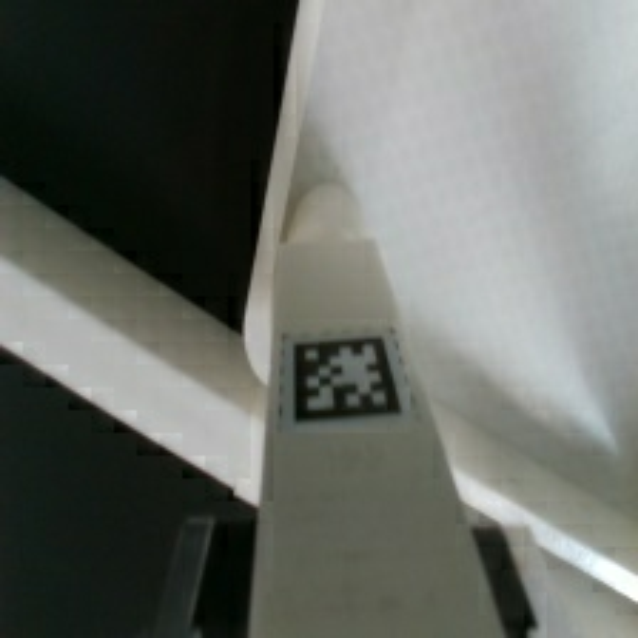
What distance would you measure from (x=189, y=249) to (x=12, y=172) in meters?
0.069

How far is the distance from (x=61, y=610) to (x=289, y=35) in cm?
20.1

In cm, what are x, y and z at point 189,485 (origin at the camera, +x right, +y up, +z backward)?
(-6.2, -4.5, -20.9)

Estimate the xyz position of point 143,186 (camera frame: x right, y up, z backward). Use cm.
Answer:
(-6.9, 2.8, -17.4)

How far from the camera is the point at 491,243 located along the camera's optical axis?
17.3cm

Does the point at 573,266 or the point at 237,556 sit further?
the point at 573,266

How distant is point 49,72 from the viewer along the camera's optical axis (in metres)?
0.166

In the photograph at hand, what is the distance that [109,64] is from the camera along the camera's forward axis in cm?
16.4

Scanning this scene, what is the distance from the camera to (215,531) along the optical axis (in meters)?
0.086

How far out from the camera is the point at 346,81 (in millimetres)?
161

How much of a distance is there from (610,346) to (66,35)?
218mm

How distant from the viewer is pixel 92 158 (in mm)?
173

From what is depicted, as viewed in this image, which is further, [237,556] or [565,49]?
[565,49]

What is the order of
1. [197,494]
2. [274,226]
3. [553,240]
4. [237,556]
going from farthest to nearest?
[197,494]
[553,240]
[274,226]
[237,556]

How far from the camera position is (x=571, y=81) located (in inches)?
6.23

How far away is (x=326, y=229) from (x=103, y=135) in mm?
87

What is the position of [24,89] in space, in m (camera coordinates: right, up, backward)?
(-0.111, 0.047, -0.168)

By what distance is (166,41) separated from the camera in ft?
0.530

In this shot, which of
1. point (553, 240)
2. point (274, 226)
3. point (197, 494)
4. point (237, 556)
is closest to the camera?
point (237, 556)

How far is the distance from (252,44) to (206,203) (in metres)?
0.039

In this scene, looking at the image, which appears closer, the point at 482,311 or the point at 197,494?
the point at 482,311

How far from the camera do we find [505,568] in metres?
0.081
